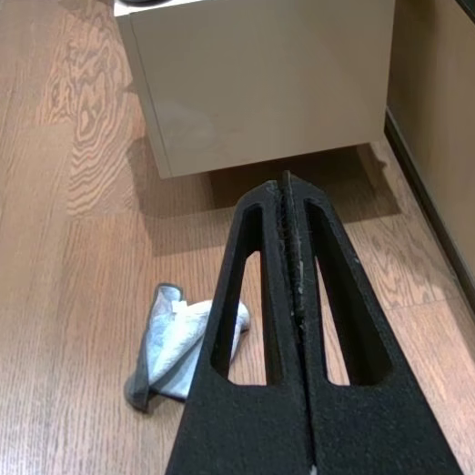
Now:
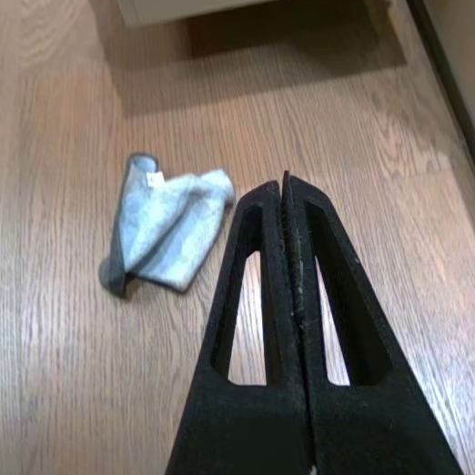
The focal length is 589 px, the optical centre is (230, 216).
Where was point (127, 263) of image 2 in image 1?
[151, 377]
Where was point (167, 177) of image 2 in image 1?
[190, 304]
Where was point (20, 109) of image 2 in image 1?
[64, 248]
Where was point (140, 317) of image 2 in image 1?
[160, 430]
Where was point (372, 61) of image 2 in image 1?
[371, 210]
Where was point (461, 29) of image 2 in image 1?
[443, 180]
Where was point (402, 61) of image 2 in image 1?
[397, 210]
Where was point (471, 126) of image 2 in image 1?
[460, 261]
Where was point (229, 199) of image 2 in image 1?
[245, 324]
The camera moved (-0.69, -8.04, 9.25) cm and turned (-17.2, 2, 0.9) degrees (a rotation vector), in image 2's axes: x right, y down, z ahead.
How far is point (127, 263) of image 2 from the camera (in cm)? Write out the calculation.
Match in image 1: (151, 377)
Lens distortion: small
Corrected for the turn = (151, 377) rotated by (17.2, -2, -0.9) degrees = (134, 198)
Disparity in y = 198 − 263 = -65 px
Pixels from centre = 198 − 216 = -18 px
Depth = (focal length × move down − pixels from centre × move ahead) / disparity = (589 × (-8.04) − (-18) × 9.25) / (-65) = (-4735.56 − (-166.5)) / (-65) = -4569.06 / (-65) = 70.3 cm
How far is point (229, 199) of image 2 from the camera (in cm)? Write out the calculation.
Match in image 1: (245, 324)
Lens distortion: small
Corrected for the turn = (245, 324) rotated by (17.2, -2, -0.9) degrees = (225, 146)
Disparity in y = 146 − 199 = -53 px
Pixels from centre = 146 − 216 = -70 px
Depth = (focal length × move down − pixels from centre × move ahead) / disparity = (589 × (-8.04) − (-70) × 9.25) / (-53) = (-4735.56 − (-647.5)) / (-53) = -4088.06 / (-53) = 77.1 cm
